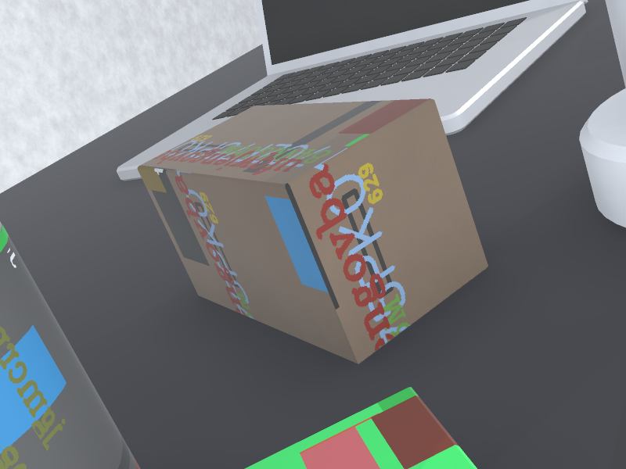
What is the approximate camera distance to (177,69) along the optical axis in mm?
3663

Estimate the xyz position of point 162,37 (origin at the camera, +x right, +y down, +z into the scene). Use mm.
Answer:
(-686, -899, 3604)

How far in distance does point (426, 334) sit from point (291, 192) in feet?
0.236

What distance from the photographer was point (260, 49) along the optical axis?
3.733 feet

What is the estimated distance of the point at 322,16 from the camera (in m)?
0.772

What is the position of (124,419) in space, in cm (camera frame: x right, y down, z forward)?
(-7.2, 7.1, 30.3)

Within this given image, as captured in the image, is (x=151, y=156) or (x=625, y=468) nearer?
(x=625, y=468)

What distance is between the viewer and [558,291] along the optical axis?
0.272 meters

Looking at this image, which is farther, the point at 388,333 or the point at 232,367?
the point at 232,367

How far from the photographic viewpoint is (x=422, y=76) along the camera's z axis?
1.882 ft

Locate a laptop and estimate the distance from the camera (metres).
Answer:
[390, 56], 0.679 metres

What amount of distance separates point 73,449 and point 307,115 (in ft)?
0.611

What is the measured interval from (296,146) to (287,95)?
412mm

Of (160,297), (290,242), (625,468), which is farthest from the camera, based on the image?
(160,297)

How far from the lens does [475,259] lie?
11.84 inches

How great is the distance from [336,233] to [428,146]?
0.160 ft

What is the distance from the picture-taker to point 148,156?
0.679 meters

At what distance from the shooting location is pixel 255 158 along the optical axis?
0.296 meters
